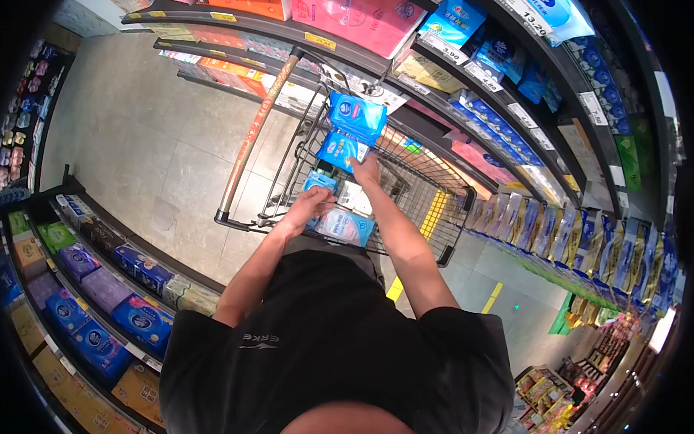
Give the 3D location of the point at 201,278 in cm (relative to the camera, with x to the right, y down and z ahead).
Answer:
(-103.4, 43.9, 134.5)

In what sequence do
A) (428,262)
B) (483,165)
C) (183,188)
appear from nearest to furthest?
(428,262) < (483,165) < (183,188)

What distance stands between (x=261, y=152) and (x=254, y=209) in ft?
1.15

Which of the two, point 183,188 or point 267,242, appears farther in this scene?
point 183,188

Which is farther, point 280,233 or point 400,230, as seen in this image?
point 280,233

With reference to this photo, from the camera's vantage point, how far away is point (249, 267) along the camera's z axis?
1.335ft

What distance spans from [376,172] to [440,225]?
0.46 metres

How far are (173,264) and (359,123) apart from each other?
1590 millimetres

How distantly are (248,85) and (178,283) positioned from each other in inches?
48.07

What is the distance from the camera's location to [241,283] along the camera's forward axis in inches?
15.06

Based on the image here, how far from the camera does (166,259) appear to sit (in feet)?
4.17

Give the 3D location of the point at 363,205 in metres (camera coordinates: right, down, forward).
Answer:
(0.048, -0.035, 0.670)

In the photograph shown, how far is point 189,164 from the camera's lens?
121.7cm

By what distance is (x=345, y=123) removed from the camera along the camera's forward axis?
1.851 feet

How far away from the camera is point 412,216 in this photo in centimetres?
100.4

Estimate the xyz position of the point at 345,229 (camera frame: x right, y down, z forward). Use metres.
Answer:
(-0.005, 0.035, 0.649)

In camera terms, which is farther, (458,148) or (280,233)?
(458,148)

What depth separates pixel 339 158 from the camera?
636 mm

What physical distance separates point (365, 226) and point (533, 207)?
0.78 m

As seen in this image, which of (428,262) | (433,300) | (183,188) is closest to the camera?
(433,300)

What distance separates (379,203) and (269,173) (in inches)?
39.91

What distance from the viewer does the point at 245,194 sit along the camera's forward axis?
4.279 ft

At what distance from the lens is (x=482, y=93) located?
39.4 cm
